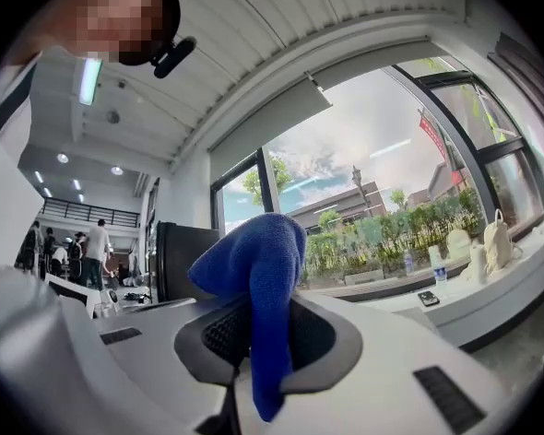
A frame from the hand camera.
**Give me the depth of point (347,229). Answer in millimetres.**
944 mm

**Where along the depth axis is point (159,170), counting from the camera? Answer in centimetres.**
227.1 cm

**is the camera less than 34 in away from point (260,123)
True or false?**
false

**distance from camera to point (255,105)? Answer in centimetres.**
151.7 cm

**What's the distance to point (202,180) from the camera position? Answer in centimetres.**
184.4 cm

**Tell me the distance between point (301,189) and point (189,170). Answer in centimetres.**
175.1 cm

